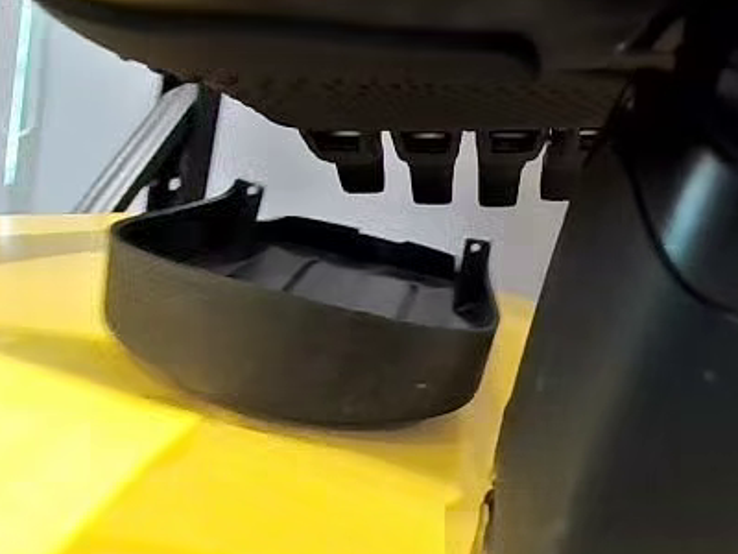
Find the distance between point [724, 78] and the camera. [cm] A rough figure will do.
4 centimeters
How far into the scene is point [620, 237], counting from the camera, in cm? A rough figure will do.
5 centimeters
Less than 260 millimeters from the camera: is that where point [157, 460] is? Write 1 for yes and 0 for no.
1
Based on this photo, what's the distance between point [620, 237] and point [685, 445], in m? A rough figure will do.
0.02 meters
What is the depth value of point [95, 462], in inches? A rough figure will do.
5 inches
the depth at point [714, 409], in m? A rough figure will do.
0.05 meters
